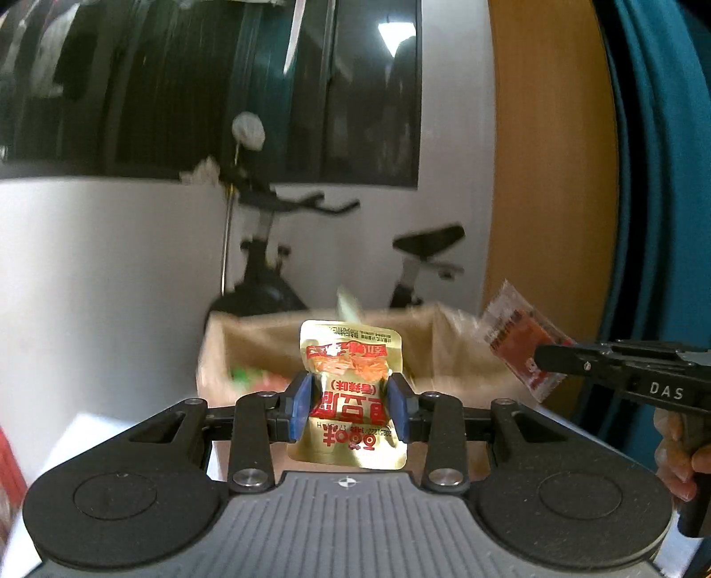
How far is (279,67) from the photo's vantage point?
1.483 m

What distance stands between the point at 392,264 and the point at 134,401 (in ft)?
3.945

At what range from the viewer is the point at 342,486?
0.060 meters

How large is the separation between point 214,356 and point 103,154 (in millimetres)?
1203

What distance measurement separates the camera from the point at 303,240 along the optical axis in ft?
4.730

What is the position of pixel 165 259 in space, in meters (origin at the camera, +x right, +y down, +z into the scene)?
(-0.754, -0.162, 1.210)

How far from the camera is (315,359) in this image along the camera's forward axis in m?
0.147

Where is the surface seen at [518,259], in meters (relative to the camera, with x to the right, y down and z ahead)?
(0.374, -0.087, 0.660)

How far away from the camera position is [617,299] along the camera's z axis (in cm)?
57.3

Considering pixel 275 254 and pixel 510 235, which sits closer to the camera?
pixel 510 235

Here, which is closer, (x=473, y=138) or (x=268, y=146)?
(x=473, y=138)

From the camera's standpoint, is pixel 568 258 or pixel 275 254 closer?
pixel 568 258

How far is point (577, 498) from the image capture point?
0.148ft

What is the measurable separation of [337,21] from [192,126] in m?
0.934

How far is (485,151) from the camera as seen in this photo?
1120 millimetres

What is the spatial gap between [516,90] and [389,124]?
79.4 cm

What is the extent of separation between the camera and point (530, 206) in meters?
0.623
